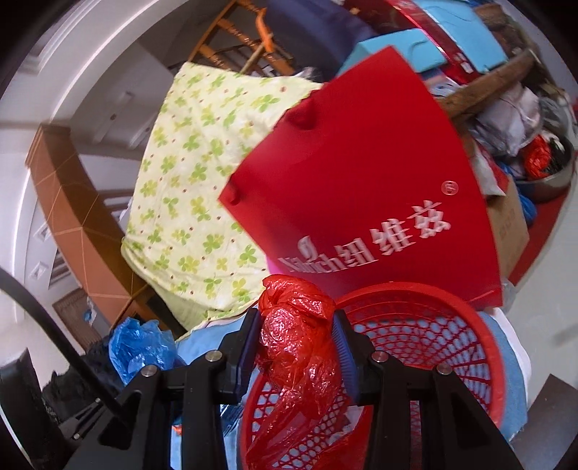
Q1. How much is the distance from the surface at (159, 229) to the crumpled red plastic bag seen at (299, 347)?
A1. 1.329 meters

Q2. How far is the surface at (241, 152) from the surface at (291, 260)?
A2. 0.604 meters

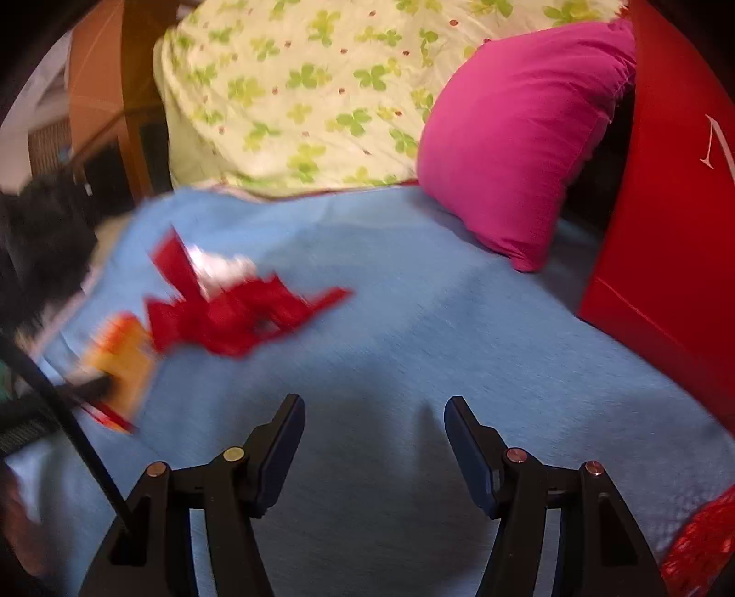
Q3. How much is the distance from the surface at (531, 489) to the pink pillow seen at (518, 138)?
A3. 0.278 meters

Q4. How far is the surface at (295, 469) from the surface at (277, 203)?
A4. 0.542 meters

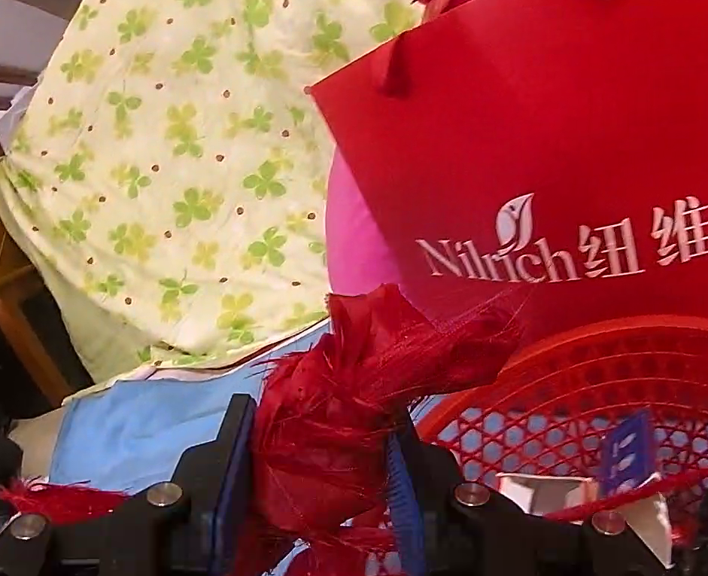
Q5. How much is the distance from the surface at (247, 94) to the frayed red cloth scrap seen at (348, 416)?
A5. 1.099 meters

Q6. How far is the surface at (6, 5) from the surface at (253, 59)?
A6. 2.717 meters

